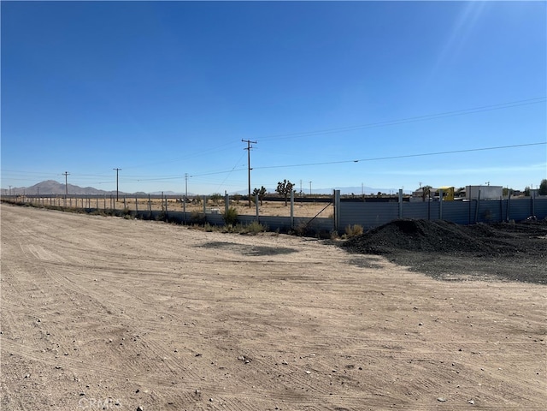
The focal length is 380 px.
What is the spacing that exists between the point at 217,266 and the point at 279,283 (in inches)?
112

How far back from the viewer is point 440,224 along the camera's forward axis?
619 inches

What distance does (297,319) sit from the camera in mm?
6164

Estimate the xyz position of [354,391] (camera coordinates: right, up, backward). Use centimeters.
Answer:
(84, -193, -390)

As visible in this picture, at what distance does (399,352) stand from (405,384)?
80cm

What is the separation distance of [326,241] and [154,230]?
1106cm

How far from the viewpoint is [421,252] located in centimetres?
1334

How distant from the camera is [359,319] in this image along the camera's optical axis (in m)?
6.12

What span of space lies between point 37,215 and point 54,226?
17.2m

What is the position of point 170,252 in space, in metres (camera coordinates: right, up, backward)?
(-3.83, -1.73, -13.95)

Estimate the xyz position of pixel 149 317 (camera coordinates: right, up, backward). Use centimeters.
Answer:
(-211, -189, -636)

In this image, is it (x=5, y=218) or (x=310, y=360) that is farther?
(x=5, y=218)

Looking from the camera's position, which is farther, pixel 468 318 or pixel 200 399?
pixel 468 318

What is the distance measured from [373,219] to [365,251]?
5777 mm

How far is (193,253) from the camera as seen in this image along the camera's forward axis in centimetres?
1375

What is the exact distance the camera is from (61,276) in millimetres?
9766

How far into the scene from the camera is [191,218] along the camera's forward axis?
26859 mm

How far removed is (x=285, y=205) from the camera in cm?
4809

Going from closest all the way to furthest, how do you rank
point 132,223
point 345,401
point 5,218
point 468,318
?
point 345,401 → point 468,318 → point 132,223 → point 5,218

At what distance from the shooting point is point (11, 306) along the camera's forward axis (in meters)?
7.02

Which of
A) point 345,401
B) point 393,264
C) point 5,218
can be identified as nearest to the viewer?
point 345,401

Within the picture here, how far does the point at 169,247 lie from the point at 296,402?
40.1ft

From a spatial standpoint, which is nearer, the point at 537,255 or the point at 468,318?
the point at 468,318
